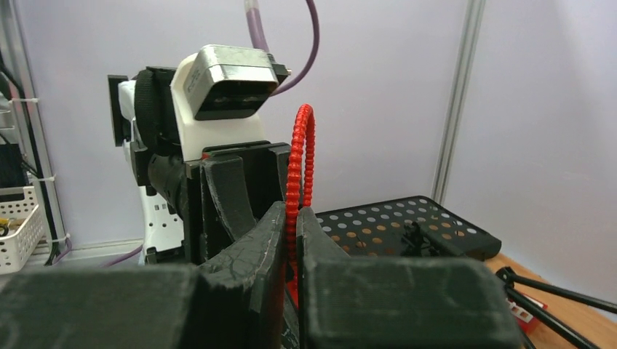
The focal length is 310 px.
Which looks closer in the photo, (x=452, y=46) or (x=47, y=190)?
(x=47, y=190)

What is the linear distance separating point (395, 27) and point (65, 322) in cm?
88.5

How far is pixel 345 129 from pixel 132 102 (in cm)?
53.4

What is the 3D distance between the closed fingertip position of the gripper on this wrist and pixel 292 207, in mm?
22

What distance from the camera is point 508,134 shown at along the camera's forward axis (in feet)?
2.535

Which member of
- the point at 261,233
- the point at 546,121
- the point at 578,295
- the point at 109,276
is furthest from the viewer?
the point at 546,121

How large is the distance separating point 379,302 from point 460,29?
1001 millimetres

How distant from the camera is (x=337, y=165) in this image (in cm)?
86.0

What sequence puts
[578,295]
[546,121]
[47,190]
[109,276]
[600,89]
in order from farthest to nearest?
[546,121] → [47,190] → [600,89] → [578,295] → [109,276]

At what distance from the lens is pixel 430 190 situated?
0.993 m

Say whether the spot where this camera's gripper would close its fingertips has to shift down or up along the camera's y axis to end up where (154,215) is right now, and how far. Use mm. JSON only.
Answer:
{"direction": "down", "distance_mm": 45}

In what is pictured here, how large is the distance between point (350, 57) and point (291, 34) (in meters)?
0.159

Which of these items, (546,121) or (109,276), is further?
(546,121)

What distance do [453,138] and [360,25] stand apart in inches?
17.27

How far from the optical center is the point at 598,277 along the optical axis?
61.1 centimetres

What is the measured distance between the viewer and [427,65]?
0.851 meters

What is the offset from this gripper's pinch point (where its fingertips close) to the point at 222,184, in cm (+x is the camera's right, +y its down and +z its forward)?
(-3.9, -1.2, 2.1)

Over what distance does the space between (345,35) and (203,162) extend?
0.686m

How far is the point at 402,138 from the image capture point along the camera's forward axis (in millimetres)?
900

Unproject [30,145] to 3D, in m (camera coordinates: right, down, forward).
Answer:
(-0.541, -0.053, 0.609)

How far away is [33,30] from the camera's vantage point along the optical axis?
0.572 m

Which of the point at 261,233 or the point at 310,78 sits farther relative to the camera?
the point at 310,78

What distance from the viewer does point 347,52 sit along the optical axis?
2.525ft

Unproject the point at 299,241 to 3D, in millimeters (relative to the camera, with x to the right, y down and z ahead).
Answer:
(-2, 22, 99)

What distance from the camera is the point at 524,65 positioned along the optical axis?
726 mm

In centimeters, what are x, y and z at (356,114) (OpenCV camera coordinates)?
(13.5, -15.5, 83.1)

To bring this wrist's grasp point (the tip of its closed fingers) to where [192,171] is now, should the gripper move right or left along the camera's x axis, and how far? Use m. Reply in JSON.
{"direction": "left", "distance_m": 0.058}
